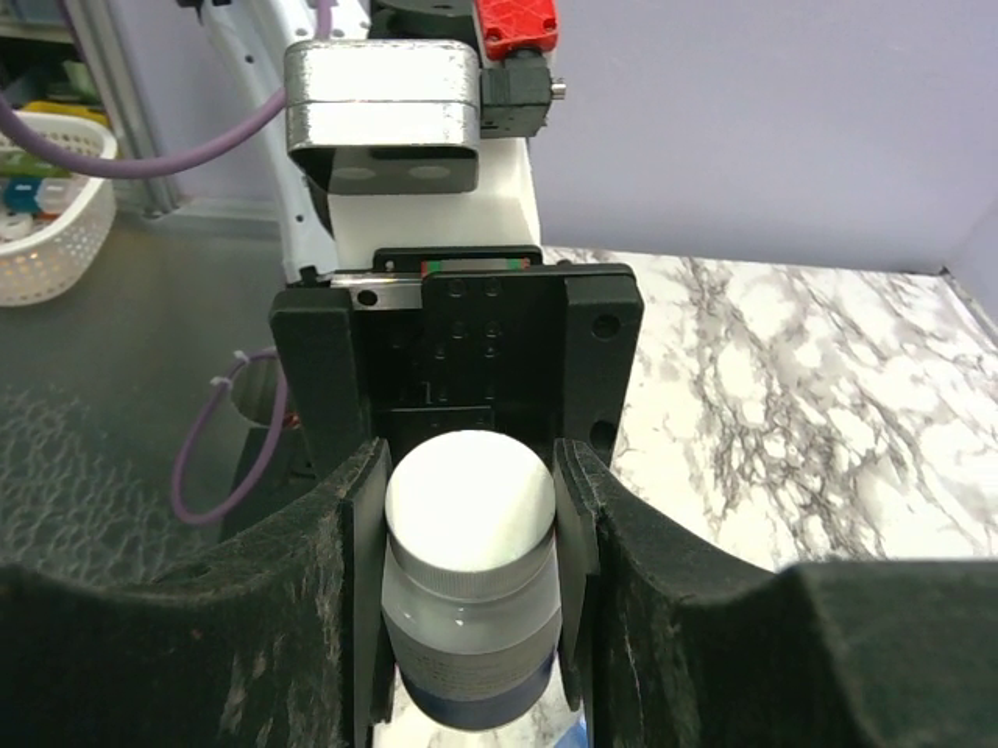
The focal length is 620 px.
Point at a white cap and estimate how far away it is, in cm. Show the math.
Pixel: (470, 502)
Endpoints: (470, 432), (470, 597)
Size in pixels = 597 - 432 = 165 px
Physical size: about 3.8 cm
Depth = focal length * physical size / size in pixels = 620 * 3.8 / 165 = 14.3 cm
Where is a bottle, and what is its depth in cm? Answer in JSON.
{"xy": [470, 591], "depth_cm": 12.9}
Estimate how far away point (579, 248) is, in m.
0.76
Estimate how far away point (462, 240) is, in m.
0.18
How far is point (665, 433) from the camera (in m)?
0.58
